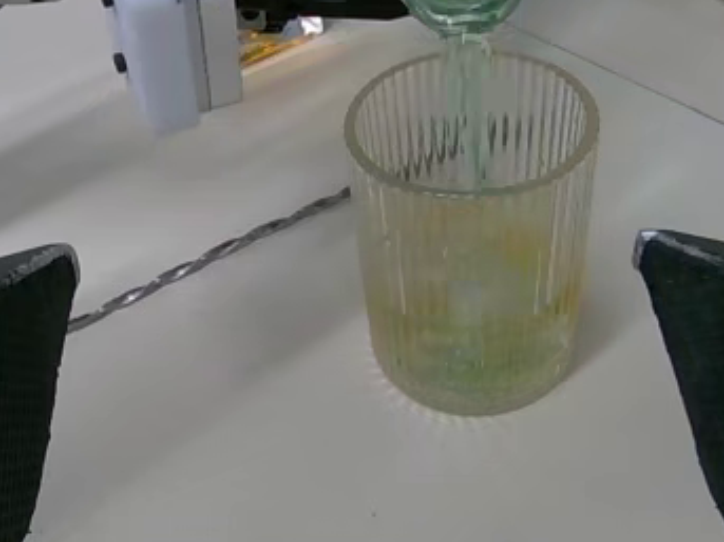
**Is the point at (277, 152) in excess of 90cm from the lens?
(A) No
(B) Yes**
A

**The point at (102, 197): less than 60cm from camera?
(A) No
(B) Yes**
B

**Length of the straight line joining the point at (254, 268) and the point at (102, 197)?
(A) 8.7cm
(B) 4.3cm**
A

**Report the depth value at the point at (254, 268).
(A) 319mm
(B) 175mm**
A

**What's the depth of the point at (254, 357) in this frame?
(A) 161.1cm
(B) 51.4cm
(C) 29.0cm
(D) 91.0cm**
C

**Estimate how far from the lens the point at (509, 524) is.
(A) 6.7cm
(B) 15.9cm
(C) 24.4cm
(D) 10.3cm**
C

